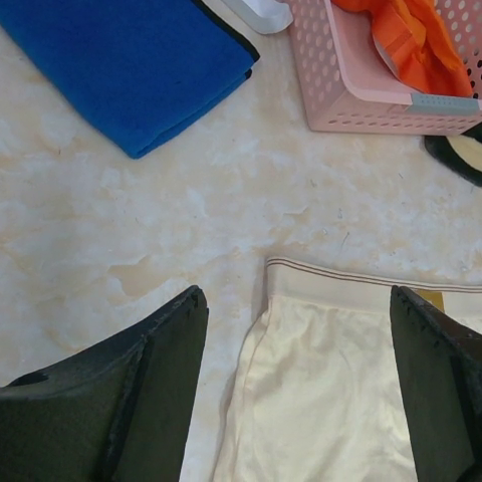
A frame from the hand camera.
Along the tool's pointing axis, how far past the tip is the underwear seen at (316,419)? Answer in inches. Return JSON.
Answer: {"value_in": 1.3}
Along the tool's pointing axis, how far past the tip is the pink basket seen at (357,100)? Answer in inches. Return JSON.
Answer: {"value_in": 9.2}
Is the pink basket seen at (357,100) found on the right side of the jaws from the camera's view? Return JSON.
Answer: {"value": true}
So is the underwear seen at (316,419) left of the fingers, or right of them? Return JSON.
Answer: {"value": "right"}
